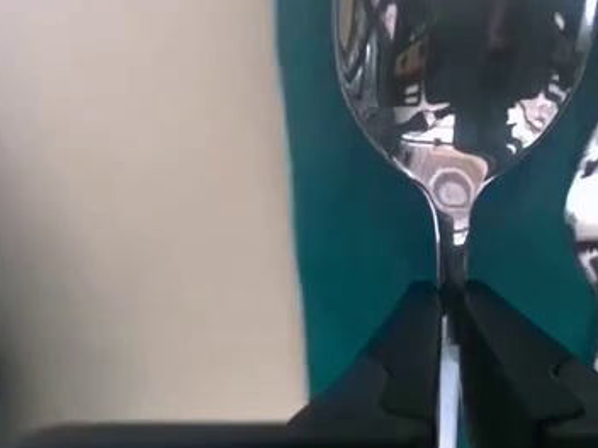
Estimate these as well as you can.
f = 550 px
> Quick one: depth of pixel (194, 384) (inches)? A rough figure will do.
about 6 in
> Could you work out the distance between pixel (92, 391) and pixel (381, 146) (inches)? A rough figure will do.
about 4 in
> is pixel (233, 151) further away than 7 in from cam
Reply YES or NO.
NO
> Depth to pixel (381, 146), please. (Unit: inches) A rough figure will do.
about 4 in
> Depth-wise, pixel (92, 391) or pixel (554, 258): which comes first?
pixel (554, 258)
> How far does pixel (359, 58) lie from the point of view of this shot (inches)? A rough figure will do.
about 4 in
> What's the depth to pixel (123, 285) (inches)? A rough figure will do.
about 5 in
